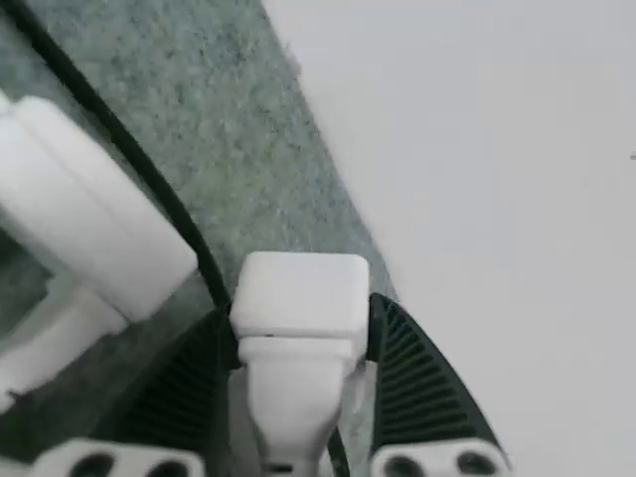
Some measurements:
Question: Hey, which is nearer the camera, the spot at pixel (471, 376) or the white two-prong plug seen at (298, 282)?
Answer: white two-prong plug seen at (298, 282)

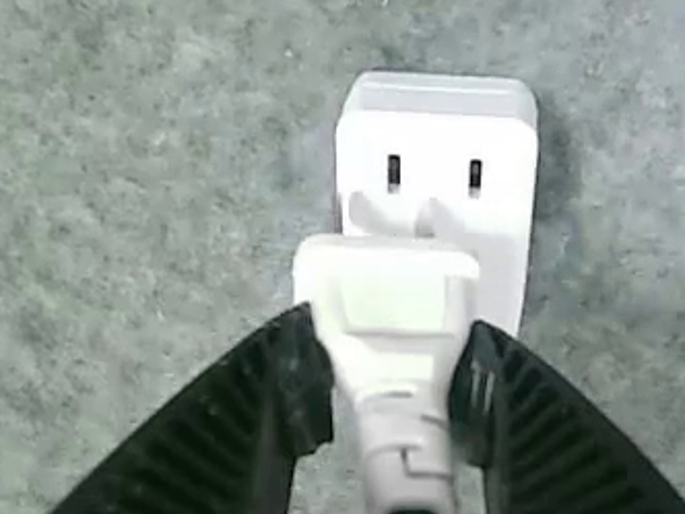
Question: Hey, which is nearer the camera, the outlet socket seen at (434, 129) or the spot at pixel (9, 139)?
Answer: outlet socket seen at (434, 129)

